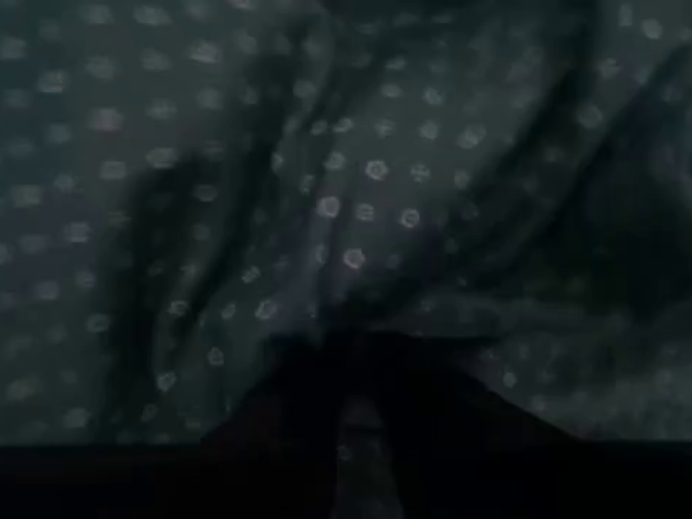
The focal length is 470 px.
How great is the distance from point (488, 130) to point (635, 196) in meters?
0.039

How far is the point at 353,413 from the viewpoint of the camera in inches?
3.99

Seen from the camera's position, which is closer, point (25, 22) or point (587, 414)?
point (25, 22)

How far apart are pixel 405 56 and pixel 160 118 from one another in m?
0.051

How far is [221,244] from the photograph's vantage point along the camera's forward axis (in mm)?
93

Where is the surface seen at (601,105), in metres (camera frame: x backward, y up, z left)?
(-0.105, 0.034, -0.056)

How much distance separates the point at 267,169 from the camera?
94 mm

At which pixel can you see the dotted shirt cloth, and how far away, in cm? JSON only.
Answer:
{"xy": [330, 216], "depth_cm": 9.4}

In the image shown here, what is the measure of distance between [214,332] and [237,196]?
2.8 centimetres

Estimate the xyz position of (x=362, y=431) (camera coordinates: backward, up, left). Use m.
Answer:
(-0.102, -0.038, -0.003)

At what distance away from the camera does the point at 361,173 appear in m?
0.095

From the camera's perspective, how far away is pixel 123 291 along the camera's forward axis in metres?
0.089

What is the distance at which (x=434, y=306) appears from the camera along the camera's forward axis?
0.102 meters

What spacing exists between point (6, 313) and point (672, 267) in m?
0.142

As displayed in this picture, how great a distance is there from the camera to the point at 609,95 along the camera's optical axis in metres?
0.105

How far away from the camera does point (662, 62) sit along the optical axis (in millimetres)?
109

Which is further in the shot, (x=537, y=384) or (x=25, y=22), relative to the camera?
(x=537, y=384)
